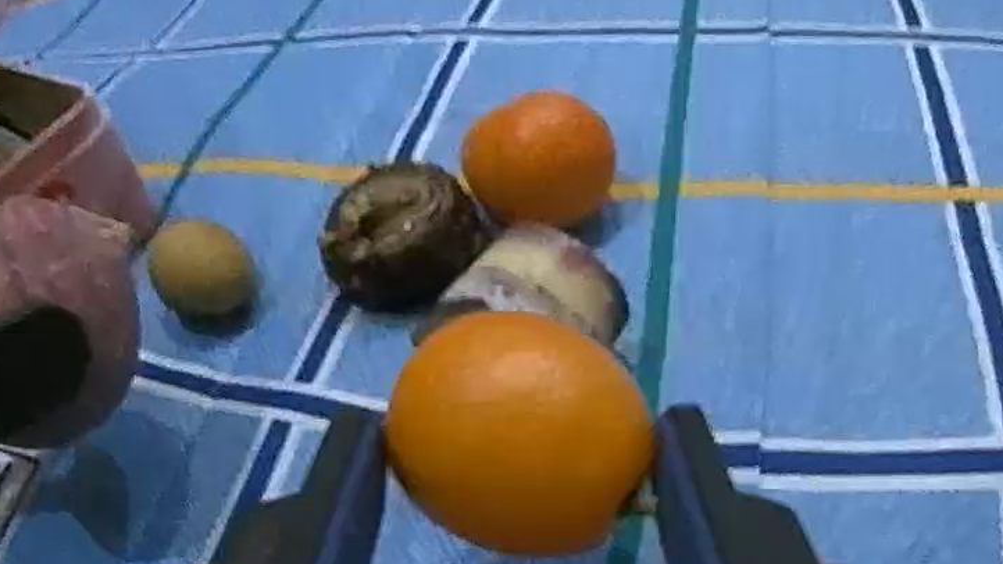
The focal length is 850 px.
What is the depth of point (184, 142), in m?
0.276
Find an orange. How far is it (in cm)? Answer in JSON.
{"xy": [517, 429], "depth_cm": 10.8}
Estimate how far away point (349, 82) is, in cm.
28.5
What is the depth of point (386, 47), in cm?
29.7
